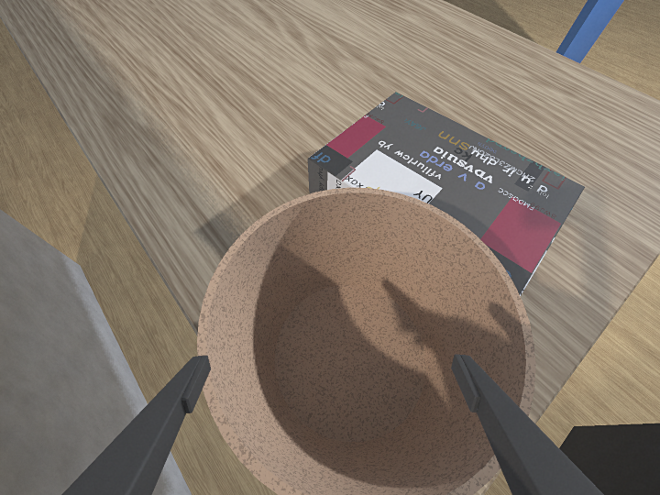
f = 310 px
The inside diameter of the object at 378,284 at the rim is 0.140 meters.
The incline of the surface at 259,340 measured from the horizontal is 75°.
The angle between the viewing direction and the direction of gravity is 31°.
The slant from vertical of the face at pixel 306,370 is 90°.
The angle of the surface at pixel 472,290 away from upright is 10°.
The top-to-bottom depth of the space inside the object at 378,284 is 0.086 meters.
